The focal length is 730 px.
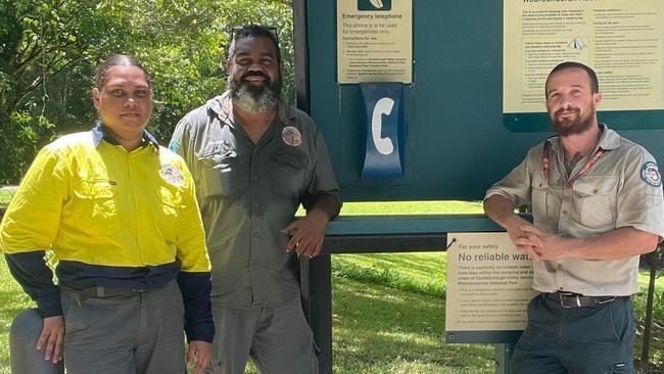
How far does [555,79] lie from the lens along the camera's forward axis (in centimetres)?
297

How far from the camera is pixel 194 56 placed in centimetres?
1297

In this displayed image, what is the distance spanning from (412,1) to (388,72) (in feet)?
1.19

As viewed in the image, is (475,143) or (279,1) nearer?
(475,143)

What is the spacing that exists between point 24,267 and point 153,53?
9.63 m

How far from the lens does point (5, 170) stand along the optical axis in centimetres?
1315

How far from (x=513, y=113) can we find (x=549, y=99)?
1.91ft

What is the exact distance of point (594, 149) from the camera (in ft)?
9.67

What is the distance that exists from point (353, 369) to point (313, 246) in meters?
3.01

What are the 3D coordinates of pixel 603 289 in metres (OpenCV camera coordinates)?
(1.07, 0.41, 2.87)

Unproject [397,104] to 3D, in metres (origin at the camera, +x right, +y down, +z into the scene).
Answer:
(0.31, -0.39, 3.43)

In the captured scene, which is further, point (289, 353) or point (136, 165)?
point (289, 353)

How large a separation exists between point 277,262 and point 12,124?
11.2 metres

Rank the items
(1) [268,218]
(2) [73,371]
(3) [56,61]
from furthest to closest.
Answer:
(3) [56,61], (1) [268,218], (2) [73,371]

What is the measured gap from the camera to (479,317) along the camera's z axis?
11.1 ft

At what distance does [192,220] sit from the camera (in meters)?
2.85

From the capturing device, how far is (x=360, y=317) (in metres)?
8.12

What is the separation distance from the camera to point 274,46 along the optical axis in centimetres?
346

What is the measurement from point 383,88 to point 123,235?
1.44 metres

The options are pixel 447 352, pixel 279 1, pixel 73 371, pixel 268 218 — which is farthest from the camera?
pixel 279 1

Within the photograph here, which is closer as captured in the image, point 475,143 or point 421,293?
point 475,143

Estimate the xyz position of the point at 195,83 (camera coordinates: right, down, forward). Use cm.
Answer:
(-250, -190, 1336)

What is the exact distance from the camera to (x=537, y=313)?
3.05 metres
